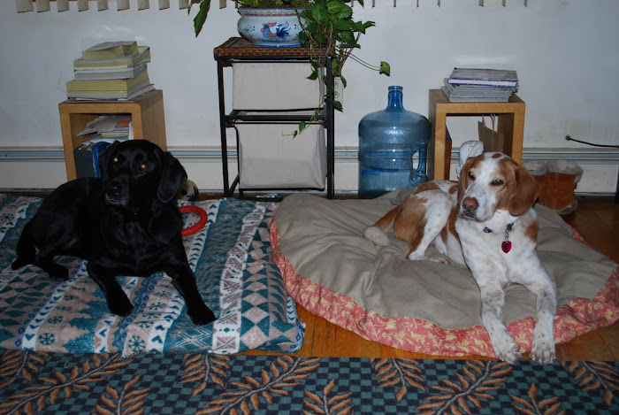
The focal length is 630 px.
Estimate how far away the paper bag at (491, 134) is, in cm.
370.7
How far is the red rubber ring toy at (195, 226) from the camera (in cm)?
334.0
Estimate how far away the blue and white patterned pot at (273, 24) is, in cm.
340.0
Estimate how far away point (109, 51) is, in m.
3.566
